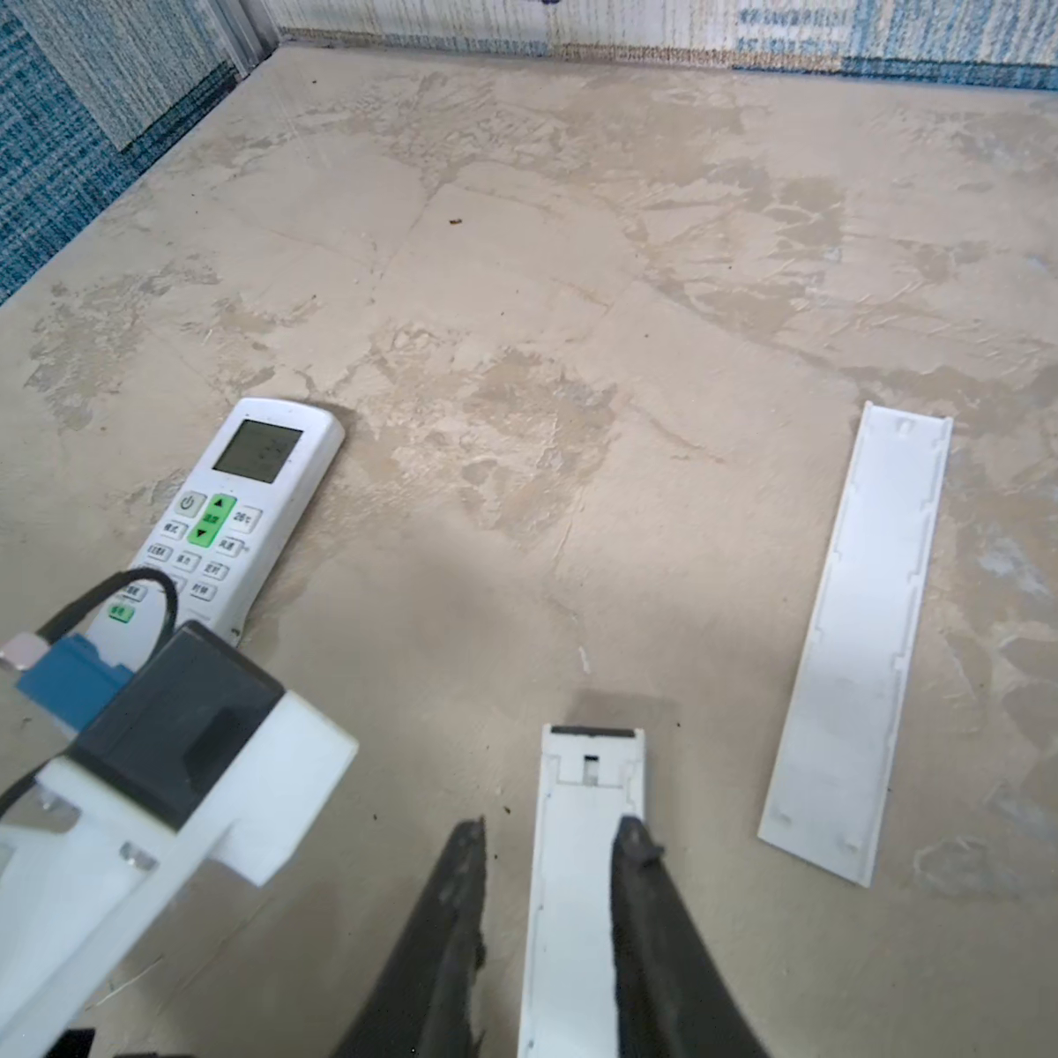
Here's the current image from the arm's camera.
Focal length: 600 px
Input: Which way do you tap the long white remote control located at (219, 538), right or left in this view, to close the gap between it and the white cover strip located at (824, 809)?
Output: Right
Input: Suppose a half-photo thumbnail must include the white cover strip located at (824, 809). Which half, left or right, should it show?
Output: Right
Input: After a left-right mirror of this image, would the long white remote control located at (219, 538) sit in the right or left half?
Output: Right
